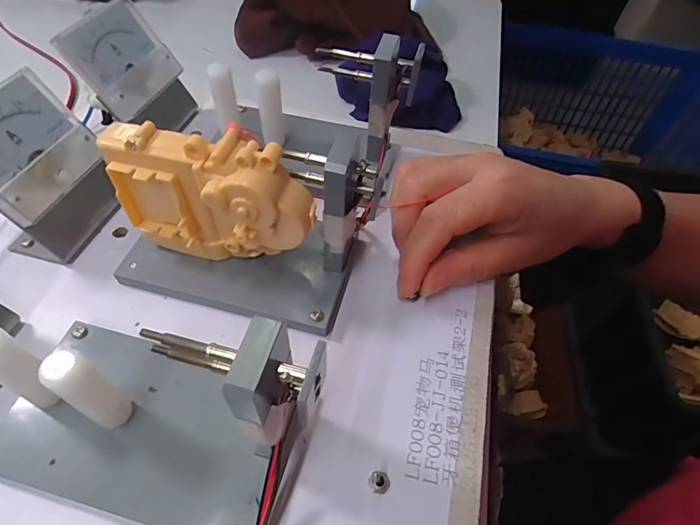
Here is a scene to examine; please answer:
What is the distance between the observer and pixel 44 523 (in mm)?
174

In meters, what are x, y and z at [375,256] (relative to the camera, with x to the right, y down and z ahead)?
(0.015, -0.003, 0.261)

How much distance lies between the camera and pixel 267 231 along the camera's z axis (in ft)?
0.666

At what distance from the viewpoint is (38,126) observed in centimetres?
23.5

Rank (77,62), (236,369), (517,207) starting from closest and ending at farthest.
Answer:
1. (236,369)
2. (517,207)
3. (77,62)

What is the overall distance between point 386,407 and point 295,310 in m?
0.066

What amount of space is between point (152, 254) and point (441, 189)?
0.162 metres

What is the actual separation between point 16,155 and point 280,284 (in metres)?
0.150

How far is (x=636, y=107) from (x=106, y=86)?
176.3 centimetres

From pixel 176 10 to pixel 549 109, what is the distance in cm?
138.6

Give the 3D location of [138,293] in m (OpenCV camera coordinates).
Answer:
(-0.115, 0.017, 0.238)

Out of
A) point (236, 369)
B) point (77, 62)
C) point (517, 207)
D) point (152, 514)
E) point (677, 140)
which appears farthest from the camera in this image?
point (677, 140)

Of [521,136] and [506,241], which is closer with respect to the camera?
[506,241]

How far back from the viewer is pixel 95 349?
20.8cm

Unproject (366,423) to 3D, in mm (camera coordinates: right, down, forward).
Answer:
(7, 75, 201)

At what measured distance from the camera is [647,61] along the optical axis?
4.909ft

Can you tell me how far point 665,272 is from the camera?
1.049 ft

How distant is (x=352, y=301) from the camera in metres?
0.243

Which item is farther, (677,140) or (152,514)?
(677,140)

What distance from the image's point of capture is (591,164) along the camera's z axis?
965mm

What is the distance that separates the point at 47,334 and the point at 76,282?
3.3 centimetres

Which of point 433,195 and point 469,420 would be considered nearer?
point 469,420

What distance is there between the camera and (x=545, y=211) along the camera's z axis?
9.18 inches
